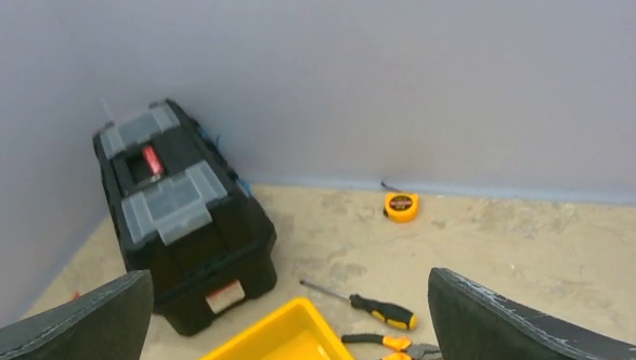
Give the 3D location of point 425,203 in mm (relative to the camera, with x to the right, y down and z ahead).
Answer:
(189, 41, 851)

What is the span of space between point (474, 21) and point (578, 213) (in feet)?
1.153

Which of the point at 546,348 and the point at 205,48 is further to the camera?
the point at 205,48

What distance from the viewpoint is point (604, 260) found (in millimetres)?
692

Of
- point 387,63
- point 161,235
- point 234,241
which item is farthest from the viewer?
point 387,63

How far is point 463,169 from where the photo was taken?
83.2 centimetres

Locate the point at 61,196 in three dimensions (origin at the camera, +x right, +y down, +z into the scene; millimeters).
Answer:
(-528, 34, 938)

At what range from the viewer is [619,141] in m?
0.709

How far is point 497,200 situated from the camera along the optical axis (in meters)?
0.821

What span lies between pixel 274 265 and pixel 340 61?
362mm

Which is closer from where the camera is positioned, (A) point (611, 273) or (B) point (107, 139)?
(A) point (611, 273)

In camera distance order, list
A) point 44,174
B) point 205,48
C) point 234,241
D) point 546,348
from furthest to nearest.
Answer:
1. point 44,174
2. point 205,48
3. point 234,241
4. point 546,348

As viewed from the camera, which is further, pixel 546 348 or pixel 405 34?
pixel 405 34

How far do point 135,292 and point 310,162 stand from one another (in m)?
0.820

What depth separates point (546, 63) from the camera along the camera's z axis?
0.669 m

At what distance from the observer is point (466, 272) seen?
2.380 feet

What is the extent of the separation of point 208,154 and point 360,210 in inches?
11.74

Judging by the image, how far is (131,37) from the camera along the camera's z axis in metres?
0.881

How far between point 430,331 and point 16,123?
800mm

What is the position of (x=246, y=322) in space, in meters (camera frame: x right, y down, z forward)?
(-0.113, 0.221, 0.737)

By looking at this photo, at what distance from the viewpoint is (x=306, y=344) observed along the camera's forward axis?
68.3 centimetres

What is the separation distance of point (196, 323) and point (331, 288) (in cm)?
21.4

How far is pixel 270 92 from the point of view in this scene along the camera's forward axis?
33.92 inches
